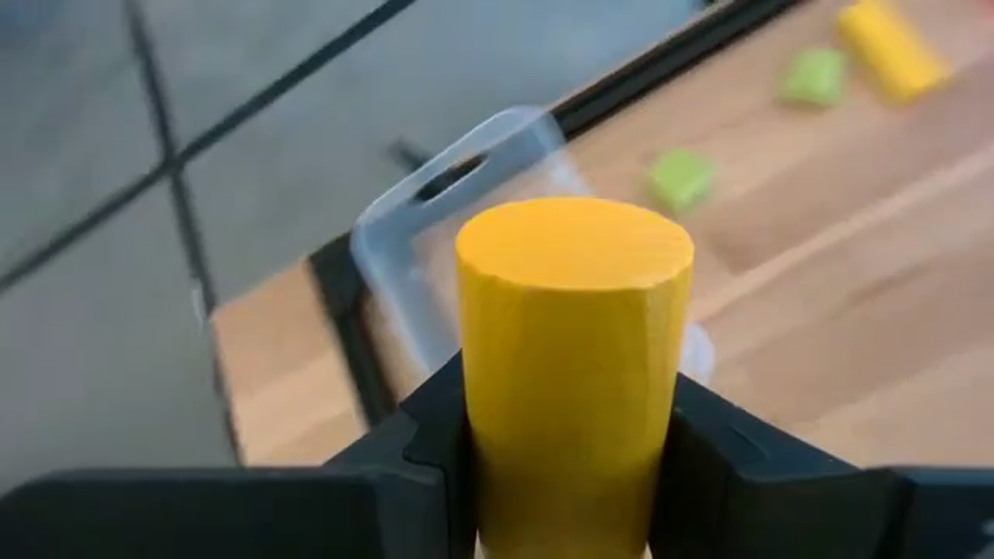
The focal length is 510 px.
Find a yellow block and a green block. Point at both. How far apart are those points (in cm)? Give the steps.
Yellow block: pixel (575, 263), depth ≈ 6.0 cm
Green block: pixel (816, 76), depth ≈ 32.0 cm
Offset across the image ≈ 23.4 cm
Depth offset = 32.0 − 6.0 = 26.0 cm
Straight-line distance = √(offset across the image² + depth offset²) = √(23.4² + 26.0²) = 35.0 cm
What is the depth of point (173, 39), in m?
1.900
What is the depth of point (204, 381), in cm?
145.5
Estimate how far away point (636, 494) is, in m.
0.073
